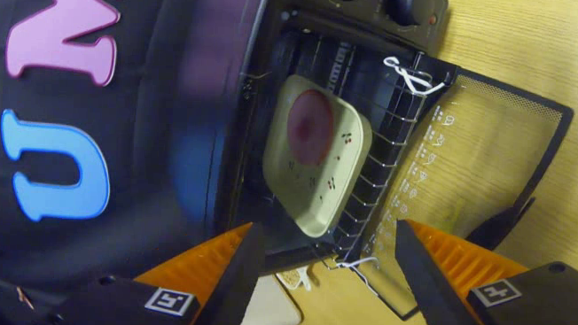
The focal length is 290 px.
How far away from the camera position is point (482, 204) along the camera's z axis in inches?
8.66

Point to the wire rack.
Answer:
[390, 136]

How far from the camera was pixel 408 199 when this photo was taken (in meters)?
0.292

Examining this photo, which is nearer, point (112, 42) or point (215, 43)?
point (215, 43)

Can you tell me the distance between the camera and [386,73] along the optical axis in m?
0.247

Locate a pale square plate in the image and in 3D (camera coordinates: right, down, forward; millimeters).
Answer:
[318,155], at (28, -8, 280)

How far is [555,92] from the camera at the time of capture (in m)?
0.151

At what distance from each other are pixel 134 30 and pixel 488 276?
714 millimetres

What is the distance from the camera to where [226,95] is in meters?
0.166

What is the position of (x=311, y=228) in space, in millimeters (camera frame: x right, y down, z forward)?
(20, 74, 277)

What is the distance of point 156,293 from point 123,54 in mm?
649

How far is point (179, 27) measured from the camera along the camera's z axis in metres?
0.560

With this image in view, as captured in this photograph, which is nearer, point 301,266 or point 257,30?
point 257,30

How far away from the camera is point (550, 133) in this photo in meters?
0.159

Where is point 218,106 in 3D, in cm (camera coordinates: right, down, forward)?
(-4.5, -3.9, 17.7)

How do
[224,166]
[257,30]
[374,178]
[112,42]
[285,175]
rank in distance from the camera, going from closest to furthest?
1. [257,30]
2. [224,166]
3. [374,178]
4. [285,175]
5. [112,42]

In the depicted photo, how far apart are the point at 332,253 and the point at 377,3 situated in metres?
0.285

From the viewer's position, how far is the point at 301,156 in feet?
0.992

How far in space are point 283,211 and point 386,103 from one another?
191mm
